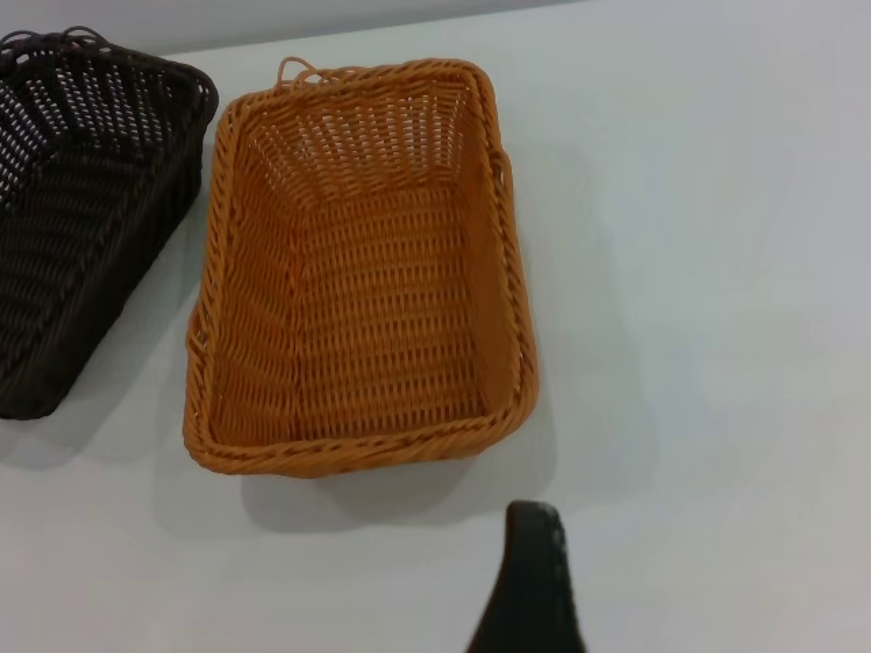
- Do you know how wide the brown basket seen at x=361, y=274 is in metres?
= 0.194
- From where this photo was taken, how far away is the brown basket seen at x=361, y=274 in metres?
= 0.588
